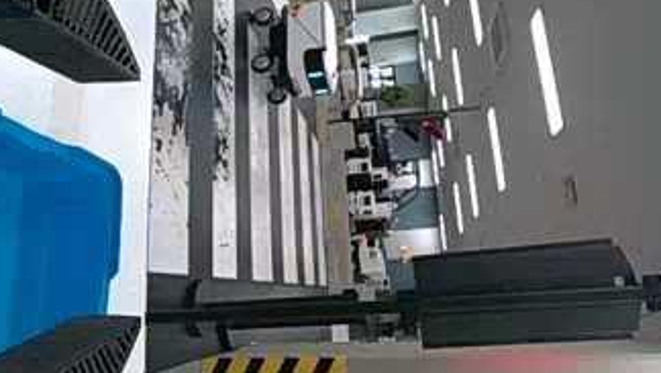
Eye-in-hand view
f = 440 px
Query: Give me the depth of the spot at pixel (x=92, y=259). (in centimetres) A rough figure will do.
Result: 44
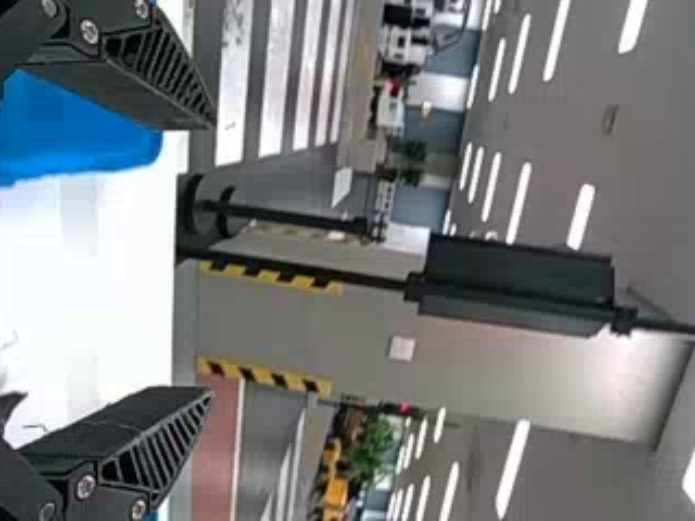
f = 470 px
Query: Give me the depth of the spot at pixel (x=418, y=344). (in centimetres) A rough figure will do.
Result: 256
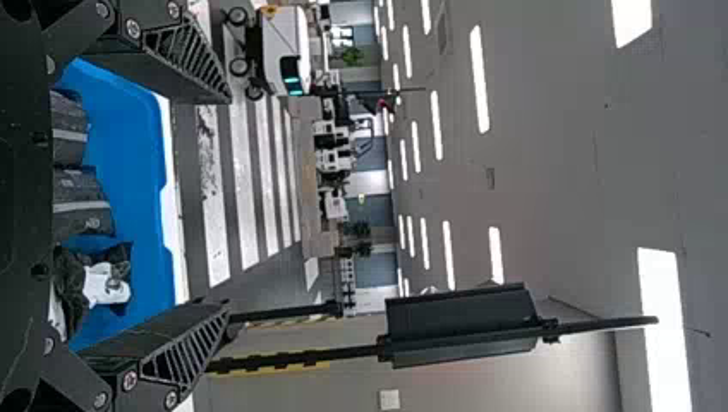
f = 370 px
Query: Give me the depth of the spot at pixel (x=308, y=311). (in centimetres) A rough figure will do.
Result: 239
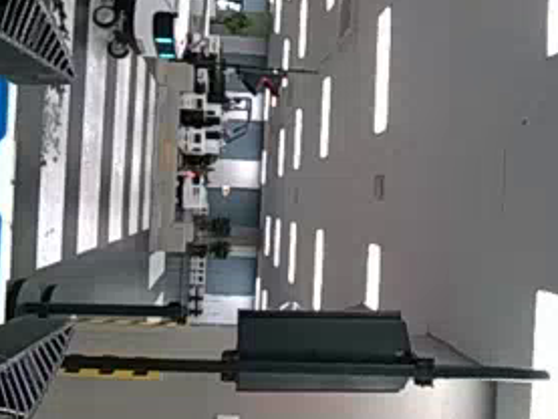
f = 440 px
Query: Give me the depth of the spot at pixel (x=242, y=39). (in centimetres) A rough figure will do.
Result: 1300
